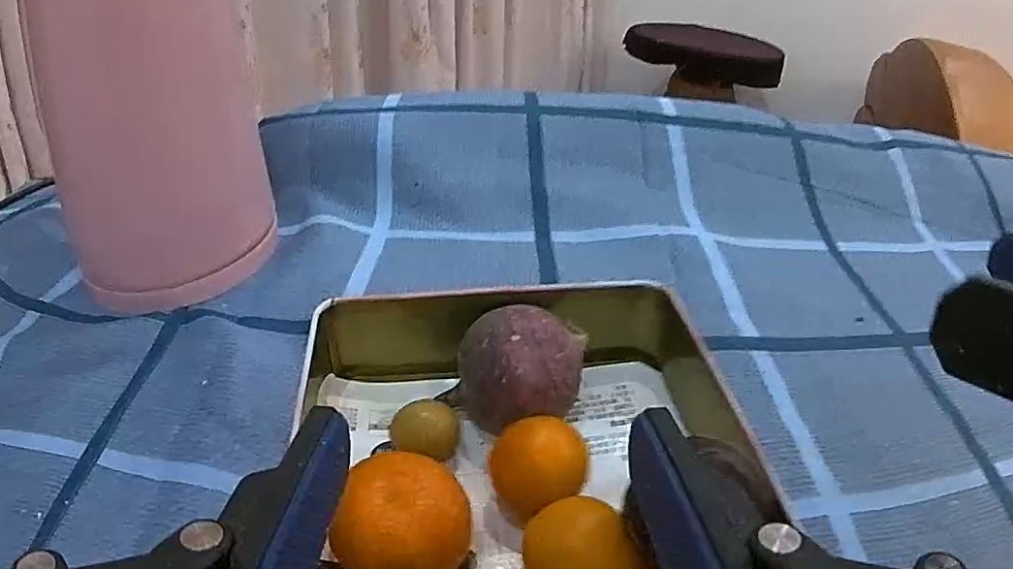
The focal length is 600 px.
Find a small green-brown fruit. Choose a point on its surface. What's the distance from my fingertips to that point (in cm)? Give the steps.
Where the fingertips would meet: pixel (483, 421), depth ≈ 13.1 cm
Small green-brown fruit: pixel (424, 427), depth ≈ 21.4 cm
Forward = object depth − fingertip depth = 21.4 − 13.1 = 8.3 cm
Right of the fingertips ≈ -2.2 cm
Down from the fingertips ≈ 2.5 cm
Total distance = √(forward² + right² + down²) = √(8.3² + (-2.2)² + 2.5²) = 8.9 cm
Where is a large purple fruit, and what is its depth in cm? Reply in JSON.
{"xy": [521, 369], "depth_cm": 21.3}
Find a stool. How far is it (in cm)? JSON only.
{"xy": [703, 57], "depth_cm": 188.9}
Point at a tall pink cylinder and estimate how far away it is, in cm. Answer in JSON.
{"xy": [145, 101], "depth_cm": 25.7}
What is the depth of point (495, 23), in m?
1.73
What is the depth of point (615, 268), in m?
0.35
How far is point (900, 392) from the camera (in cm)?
24.8
